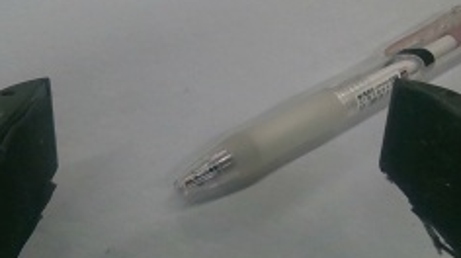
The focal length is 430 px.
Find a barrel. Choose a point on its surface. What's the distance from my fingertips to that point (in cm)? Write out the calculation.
Where the fingertips would meet: pixel (213, 103), depth: about 11.2 cm
Barrel: pixel (309, 120), depth: about 13.2 cm
Ahead = object depth - fingertip depth = 13.2 - 11.2 = 2.0 cm
Right of the fingertips: about 3.2 cm
Down from the fingertips: about 0.6 cm
Distance = sqrt(ahead^2 + right^2 + down^2) = sqrt(2.0^2 + 3.2^2 + 0.6^2) = 3.8 cm
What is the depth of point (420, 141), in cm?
8.2
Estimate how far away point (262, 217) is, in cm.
11.3
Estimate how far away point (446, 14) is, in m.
0.17
